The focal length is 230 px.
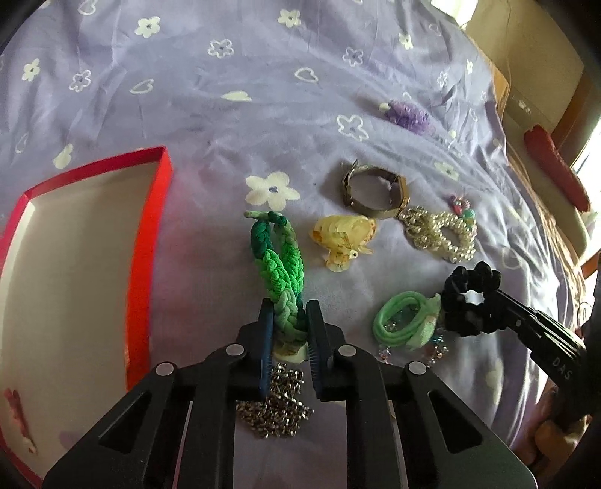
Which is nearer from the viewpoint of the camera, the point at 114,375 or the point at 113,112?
the point at 114,375

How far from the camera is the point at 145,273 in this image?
115mm

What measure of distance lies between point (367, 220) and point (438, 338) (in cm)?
10.2

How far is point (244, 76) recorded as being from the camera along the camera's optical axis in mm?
258

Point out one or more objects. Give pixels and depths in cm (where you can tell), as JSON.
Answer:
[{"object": "pearl bracelet", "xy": [440, 231]}, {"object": "mint hair tie", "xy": [406, 318]}, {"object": "silver chain", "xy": [274, 408]}, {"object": "watch", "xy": [376, 192], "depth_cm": 19.6}, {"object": "green braided bracelet", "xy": [280, 263]}]

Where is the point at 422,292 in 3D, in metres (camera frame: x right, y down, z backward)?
(0.102, 0.034, -0.155)

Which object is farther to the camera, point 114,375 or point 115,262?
point 115,262

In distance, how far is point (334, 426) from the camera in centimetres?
9.9

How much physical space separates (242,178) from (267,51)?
289 millimetres

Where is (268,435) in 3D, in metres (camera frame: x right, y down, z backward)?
(-0.011, 0.099, -0.093)

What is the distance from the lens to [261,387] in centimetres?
6.6

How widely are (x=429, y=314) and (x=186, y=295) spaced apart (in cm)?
15.4

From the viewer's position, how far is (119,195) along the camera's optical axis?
15.3 centimetres

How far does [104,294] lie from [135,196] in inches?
3.24

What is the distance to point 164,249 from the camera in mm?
141

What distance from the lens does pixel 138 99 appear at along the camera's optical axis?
20.5 centimetres

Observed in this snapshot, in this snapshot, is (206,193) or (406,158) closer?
(206,193)

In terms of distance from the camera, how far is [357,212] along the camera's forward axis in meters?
0.182
